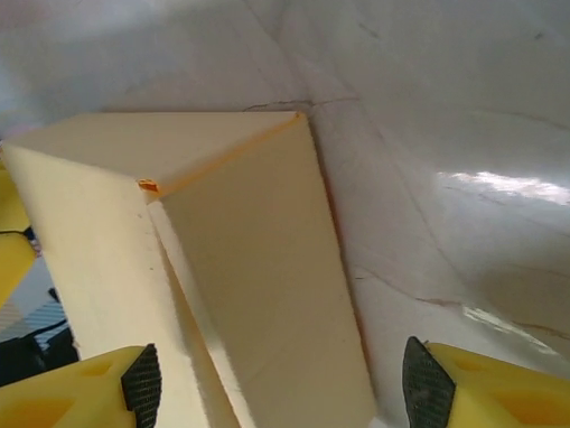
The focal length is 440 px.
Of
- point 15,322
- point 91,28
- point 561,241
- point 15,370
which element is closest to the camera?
point 561,241

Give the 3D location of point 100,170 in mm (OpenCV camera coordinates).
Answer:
(-42, -10, 99)

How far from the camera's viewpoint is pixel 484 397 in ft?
0.223

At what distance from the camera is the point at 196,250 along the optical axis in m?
0.086

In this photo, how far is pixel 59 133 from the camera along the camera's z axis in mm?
157

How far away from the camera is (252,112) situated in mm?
112

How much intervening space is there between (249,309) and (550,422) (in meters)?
0.058

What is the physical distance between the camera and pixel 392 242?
0.103m

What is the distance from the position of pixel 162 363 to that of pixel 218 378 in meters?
0.023

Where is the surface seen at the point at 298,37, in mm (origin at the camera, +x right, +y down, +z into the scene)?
(3, -37, 92)

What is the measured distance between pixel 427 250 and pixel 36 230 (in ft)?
0.535

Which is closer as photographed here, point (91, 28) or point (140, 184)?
point (140, 184)

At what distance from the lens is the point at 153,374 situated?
0.091 meters

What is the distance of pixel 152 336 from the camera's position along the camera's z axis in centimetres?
11.6

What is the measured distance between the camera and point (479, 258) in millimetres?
87

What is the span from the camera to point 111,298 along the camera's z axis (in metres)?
0.134

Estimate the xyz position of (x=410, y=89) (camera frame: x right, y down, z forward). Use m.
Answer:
(0.023, -0.023, 0.080)

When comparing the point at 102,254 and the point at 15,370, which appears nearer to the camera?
the point at 102,254

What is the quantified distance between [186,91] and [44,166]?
0.167 feet

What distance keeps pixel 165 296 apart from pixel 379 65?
2.56 inches

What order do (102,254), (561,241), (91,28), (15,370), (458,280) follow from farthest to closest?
(15,370) > (91,28) > (102,254) > (458,280) > (561,241)

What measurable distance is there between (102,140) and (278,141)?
62 mm

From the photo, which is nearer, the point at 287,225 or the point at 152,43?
the point at 287,225
